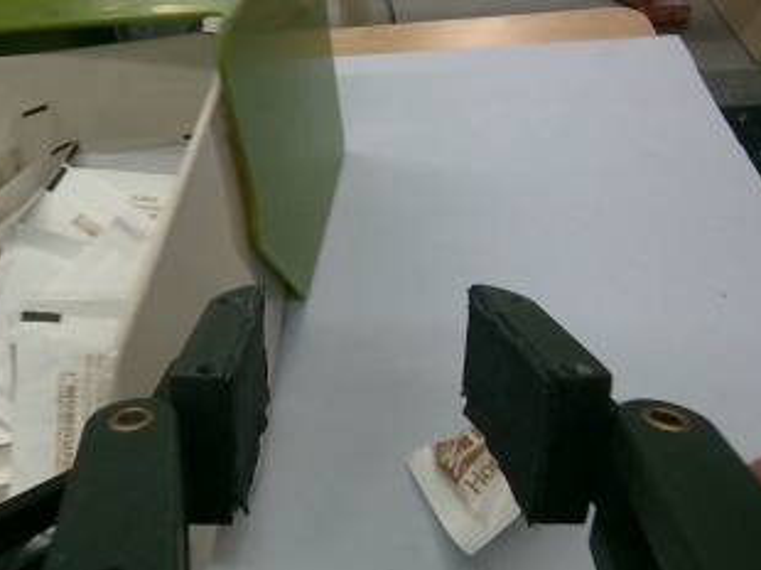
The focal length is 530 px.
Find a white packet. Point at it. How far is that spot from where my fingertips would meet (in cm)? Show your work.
Where the fingertips would meet: at (364, 335), depth ≈ 11.2 cm
White packet: at (455, 472), depth ≈ 17.6 cm
Forward = object depth − fingertip depth = 17.6 − 11.2 = 6.4 cm
Right of the fingertips ≈ 3.5 cm
Down from the fingertips ≈ 5.0 cm
Total distance = √(forward² + right² + down²) = √(6.4² + 3.5² + 5.0²) = 8.8 cm
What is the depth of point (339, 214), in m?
0.28
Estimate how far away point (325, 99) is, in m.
0.26
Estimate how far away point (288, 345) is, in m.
0.23
